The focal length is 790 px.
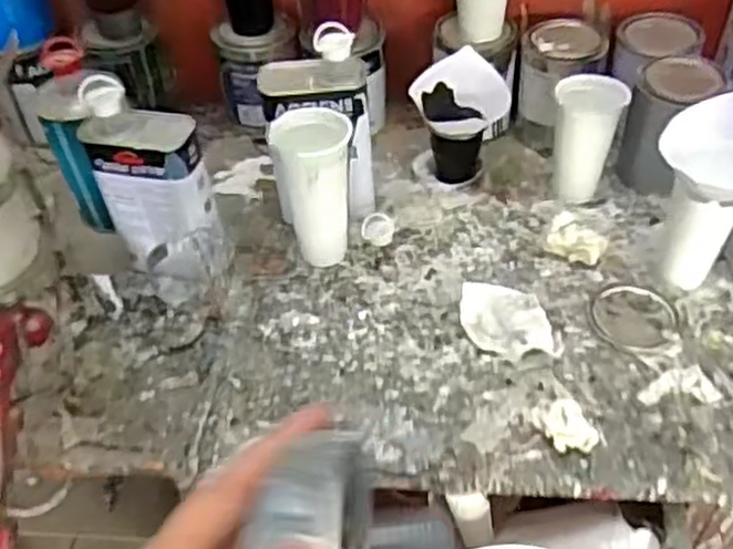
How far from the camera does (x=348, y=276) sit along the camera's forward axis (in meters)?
0.90

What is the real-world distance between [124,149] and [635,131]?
0.58 metres

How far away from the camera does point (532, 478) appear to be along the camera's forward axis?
0.72 meters

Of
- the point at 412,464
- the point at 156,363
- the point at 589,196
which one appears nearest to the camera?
the point at 412,464

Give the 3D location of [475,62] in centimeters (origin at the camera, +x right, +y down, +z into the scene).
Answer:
(12.8, -24.2, 94.8)

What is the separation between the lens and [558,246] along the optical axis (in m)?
0.88

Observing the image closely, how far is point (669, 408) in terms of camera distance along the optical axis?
74.3 centimetres

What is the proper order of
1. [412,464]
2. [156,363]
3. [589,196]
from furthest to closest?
[589,196] → [156,363] → [412,464]

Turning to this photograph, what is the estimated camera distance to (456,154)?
97.9 centimetres

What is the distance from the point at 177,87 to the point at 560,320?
24.03 inches

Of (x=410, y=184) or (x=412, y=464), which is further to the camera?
(x=410, y=184)

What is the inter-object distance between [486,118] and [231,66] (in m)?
0.32

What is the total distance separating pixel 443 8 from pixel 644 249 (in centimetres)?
40.2

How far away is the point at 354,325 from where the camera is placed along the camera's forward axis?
0.84 metres

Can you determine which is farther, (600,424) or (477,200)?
(477,200)

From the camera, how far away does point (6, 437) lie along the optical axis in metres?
0.71

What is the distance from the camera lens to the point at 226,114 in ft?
3.78

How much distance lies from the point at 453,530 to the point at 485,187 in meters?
0.43

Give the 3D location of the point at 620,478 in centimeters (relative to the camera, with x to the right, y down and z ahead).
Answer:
(23.6, 18.9, 70.4)

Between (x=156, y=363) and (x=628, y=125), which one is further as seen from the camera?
(x=628, y=125)

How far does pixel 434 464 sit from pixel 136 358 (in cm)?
33.9

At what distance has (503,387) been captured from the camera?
0.77 meters

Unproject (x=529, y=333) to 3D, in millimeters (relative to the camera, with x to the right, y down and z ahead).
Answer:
(168, 62, 799)
